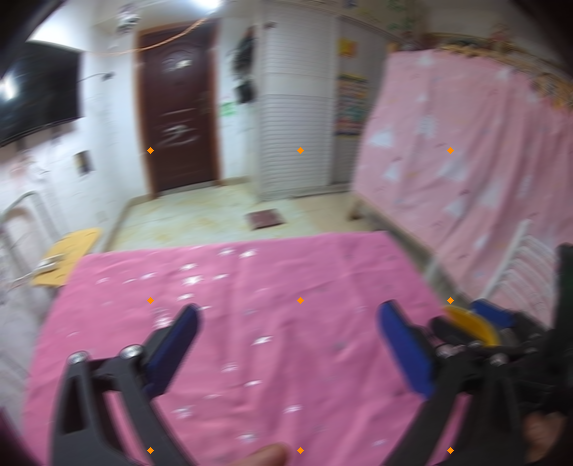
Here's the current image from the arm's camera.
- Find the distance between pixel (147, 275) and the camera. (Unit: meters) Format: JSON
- {"estimate_m": 0.26}
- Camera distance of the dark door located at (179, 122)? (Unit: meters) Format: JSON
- {"estimate_m": 1.89}
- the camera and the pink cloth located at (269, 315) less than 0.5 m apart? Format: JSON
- {"estimate": true}
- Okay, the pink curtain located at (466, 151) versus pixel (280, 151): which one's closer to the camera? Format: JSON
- {"estimate": "pink curtain located at (466, 151)"}
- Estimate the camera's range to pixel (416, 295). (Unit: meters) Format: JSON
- {"estimate_m": 0.25}
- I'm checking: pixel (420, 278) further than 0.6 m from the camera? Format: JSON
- {"estimate": false}
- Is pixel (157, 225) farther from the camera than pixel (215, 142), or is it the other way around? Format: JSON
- {"estimate": "pixel (215, 142)"}
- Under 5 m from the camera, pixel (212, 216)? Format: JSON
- {"estimate": true}
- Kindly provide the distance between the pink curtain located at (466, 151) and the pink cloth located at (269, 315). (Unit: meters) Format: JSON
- {"estimate_m": 1.34}
